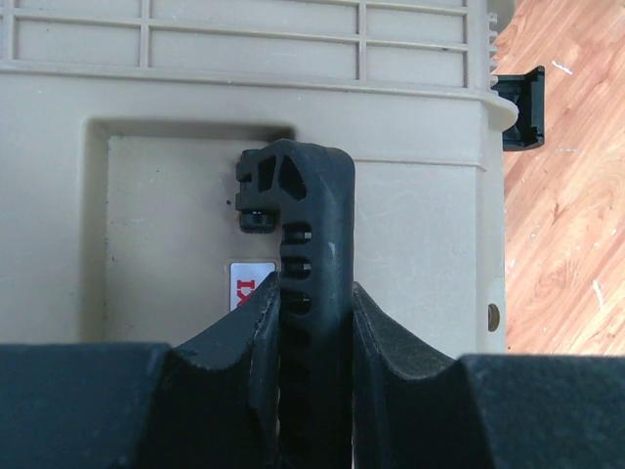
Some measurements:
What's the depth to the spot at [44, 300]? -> 5.3 in, roughly.
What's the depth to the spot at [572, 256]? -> 15.9 in, roughly.
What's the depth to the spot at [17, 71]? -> 5.4 in, roughly.
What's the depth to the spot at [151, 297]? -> 5.9 in, roughly.
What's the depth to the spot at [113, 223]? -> 5.9 in, roughly.
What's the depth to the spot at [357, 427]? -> 3.6 in, roughly.
